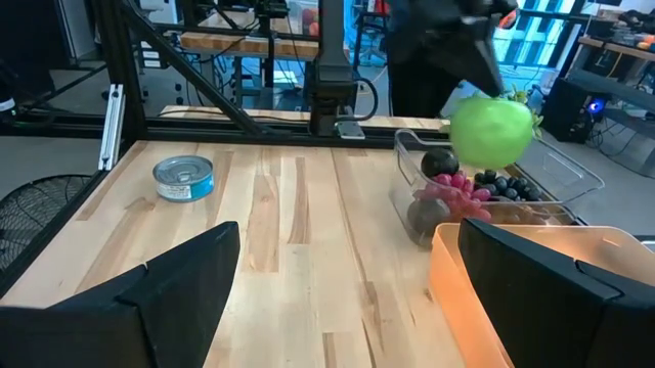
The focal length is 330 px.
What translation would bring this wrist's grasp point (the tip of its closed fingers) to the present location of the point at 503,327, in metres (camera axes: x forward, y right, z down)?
(-0.023, 0.036, 0.020)

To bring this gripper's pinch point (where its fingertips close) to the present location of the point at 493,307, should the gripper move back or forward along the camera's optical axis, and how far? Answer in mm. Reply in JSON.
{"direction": "back", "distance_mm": 19}

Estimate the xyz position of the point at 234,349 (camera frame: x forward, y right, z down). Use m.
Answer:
(0.309, -0.085, 0.157)

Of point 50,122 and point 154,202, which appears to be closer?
point 154,202

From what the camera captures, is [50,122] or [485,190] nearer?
[485,190]

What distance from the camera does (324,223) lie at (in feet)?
1.563

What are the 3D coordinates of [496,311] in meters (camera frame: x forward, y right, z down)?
(0.089, 0.046, 0.035)

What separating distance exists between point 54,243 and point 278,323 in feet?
0.955

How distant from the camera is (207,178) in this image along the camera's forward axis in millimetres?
496

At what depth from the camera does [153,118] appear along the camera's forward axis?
0.674m

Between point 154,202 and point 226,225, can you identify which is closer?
point 226,225

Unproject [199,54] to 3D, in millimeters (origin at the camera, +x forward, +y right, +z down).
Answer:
(1607, -616, -616)

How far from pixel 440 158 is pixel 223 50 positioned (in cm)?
134.5

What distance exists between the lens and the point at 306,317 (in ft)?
1.129

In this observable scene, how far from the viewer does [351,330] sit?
33.6 centimetres

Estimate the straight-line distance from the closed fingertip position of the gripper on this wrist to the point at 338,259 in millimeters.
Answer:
320

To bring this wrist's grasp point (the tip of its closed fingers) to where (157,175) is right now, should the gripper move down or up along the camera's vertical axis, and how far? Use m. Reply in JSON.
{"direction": "up", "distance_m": 0.027}

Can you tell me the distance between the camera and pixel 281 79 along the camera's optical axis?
3.224m

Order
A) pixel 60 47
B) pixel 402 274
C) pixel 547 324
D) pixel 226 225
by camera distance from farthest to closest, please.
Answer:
pixel 60 47 → pixel 402 274 → pixel 226 225 → pixel 547 324

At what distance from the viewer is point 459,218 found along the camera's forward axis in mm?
447

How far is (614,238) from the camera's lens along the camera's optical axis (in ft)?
1.365

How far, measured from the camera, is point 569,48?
364.6 cm

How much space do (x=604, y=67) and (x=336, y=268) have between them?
409.7 centimetres

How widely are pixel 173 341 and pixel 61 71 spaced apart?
4195 millimetres

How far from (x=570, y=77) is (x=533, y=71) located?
113.8 centimetres

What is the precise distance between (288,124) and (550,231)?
51.5 cm

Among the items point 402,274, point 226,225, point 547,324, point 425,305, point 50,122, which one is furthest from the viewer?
point 50,122
